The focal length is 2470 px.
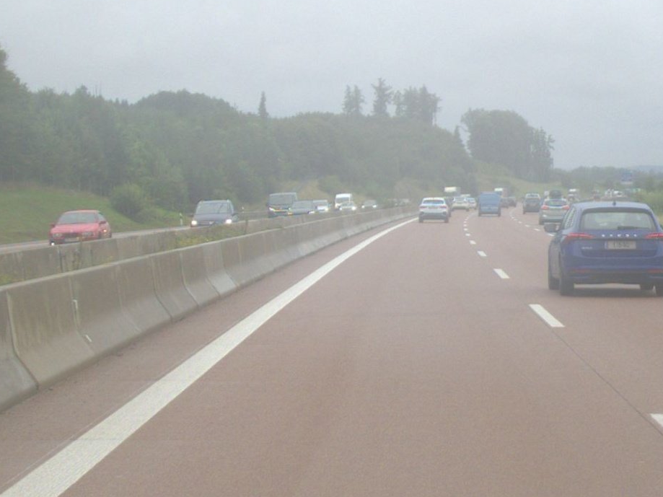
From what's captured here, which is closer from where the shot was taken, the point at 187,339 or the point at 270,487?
the point at 270,487

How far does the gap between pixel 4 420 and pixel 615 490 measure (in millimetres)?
5314

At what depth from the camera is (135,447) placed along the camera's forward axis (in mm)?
15044

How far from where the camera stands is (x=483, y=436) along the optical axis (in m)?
16.0

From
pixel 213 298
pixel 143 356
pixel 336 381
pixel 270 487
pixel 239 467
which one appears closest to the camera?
pixel 270 487

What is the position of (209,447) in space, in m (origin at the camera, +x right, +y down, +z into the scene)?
(-0.75, 1.22, 15.27)

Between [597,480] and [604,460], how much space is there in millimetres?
1013

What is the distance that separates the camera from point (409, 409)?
1789cm

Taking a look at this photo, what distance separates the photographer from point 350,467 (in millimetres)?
14135

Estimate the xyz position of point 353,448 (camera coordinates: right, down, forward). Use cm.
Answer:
(13, 121, 1506)

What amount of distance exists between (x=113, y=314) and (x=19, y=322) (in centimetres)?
521

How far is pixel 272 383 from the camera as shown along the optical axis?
20193mm

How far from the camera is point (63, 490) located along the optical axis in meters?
13.0

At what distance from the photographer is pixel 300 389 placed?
19.5 m

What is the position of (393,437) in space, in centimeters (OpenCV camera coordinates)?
(40, 120, 1584)

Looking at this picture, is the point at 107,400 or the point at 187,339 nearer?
the point at 107,400

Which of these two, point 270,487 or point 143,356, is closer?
point 270,487

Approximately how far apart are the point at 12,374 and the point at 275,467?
177 inches

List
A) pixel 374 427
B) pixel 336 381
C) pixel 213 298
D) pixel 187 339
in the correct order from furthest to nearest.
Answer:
pixel 213 298 > pixel 187 339 > pixel 336 381 > pixel 374 427

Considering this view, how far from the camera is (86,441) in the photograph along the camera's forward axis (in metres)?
15.6

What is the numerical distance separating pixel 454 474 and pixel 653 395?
5.86m

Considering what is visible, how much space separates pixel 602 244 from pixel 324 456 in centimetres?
2204

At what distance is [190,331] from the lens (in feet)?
90.8
